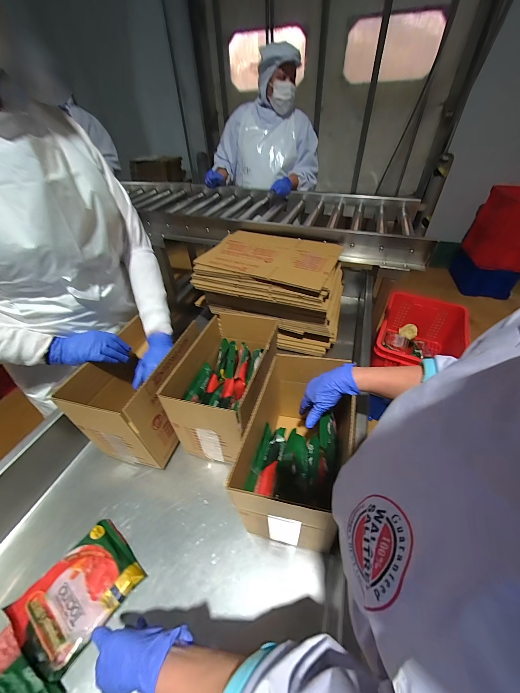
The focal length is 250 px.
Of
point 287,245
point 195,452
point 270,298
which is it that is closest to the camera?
point 195,452

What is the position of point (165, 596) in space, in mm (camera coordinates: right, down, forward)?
(-164, 435, 443)

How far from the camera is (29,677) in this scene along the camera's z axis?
0.363 metres

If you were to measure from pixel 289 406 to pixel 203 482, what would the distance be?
0.269 metres

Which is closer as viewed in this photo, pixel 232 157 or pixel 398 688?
pixel 398 688

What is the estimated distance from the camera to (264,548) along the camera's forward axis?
1.609 ft

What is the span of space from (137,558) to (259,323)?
1.800 feet

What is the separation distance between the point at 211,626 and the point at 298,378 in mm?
444

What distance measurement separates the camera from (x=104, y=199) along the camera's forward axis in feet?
1.645

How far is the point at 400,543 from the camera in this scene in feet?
0.605

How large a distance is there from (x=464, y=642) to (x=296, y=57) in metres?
1.661

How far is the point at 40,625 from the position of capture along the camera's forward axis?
399 mm

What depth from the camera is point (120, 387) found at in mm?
623

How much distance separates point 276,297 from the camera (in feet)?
2.495

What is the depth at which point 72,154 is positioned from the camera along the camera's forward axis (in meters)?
0.459

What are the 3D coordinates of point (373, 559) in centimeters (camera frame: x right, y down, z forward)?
(8.6, 16.1, 19.3)

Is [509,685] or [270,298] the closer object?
[509,685]

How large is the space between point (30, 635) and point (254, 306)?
31.82 inches

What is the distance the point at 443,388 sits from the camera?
24.0 cm

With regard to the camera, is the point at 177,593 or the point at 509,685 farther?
the point at 177,593

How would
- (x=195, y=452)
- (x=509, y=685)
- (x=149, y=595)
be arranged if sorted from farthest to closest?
(x=195, y=452), (x=149, y=595), (x=509, y=685)

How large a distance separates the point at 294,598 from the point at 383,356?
93.3 cm

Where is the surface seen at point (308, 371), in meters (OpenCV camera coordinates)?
(0.105, 0.055, 0.556)
